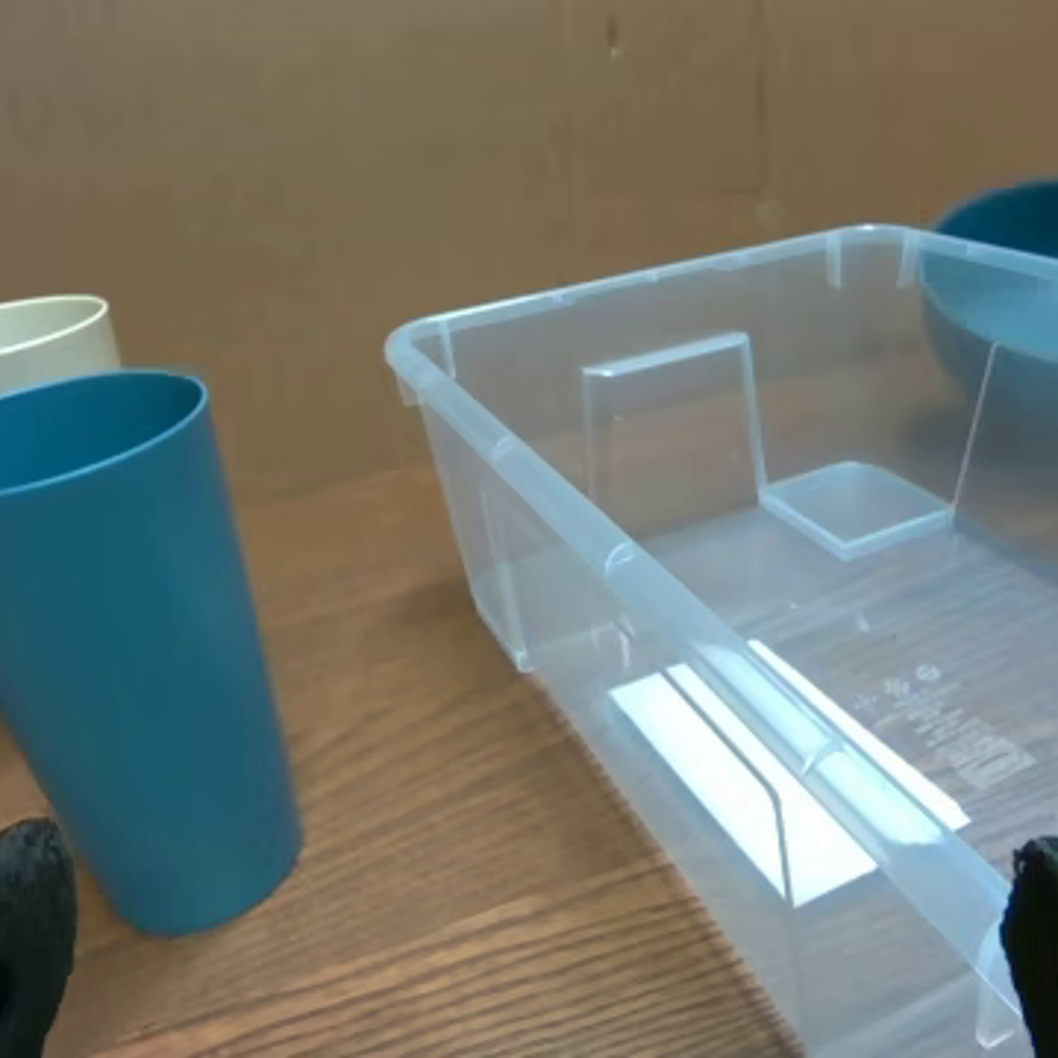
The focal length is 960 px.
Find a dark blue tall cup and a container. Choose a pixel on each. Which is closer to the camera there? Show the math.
Dark blue tall cup: at (51, 498), depth ≈ 22.9 cm
Container: at (906, 636), depth ≈ 40.3 cm
Depths: 22.9 < 40.3
Answer: dark blue tall cup
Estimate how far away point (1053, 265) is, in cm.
40.4
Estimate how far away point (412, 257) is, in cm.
57.3
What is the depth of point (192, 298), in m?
0.540
